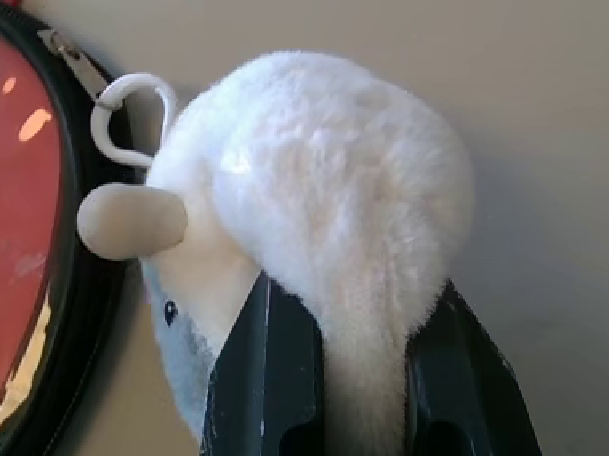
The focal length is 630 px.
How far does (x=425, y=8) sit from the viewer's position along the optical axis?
181 millimetres

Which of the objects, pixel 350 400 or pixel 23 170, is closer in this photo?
pixel 350 400

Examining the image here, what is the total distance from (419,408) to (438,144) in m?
0.046

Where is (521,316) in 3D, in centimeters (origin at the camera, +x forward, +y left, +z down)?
(16.2, -5.5, 2.3)

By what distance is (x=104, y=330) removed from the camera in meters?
0.180

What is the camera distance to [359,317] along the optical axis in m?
0.097

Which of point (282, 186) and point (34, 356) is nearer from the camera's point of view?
point (282, 186)

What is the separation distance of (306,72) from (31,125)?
0.351 feet

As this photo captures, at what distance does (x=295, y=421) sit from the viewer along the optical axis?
82mm

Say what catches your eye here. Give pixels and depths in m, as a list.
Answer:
- small grey-white fluffy pouch (319, 180): 0.105 m

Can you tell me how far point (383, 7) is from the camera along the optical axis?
18.4 centimetres

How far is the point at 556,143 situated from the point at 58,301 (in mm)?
141

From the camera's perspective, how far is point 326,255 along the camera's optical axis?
0.333 feet

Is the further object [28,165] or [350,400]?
[28,165]

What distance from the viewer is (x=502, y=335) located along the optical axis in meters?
0.163

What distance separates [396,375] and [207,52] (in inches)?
5.15

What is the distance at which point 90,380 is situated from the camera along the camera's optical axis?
0.181m

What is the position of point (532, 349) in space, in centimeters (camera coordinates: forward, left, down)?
(16.0, -5.8, 3.1)
